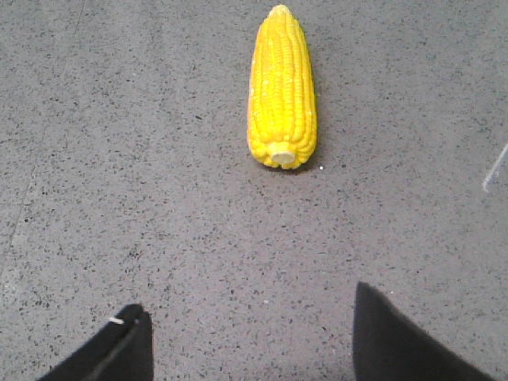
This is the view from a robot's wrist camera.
- vertical aim offset for the corn @ (281, 106), gripper frame (cm): up by 2.7
- the corn @ (281, 106) left/right of gripper: right
- the corn @ (281, 106) depth along approach from the jaw tips (cm): 22.9
